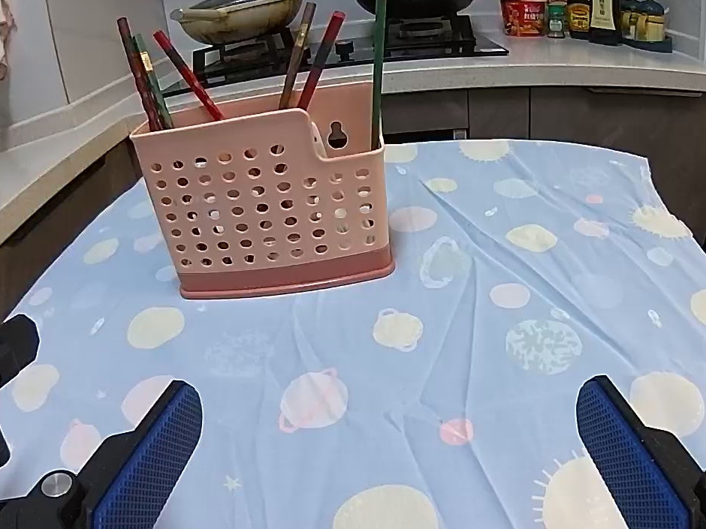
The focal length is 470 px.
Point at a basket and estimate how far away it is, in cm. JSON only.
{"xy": [263, 207], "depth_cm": 33.4}
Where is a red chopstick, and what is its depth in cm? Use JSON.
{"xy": [339, 17], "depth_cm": 24.9}
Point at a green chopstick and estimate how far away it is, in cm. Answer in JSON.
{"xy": [380, 37], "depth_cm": 31.2}
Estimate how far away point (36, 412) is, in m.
0.26
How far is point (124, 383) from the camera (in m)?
0.29
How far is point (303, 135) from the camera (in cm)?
30.3
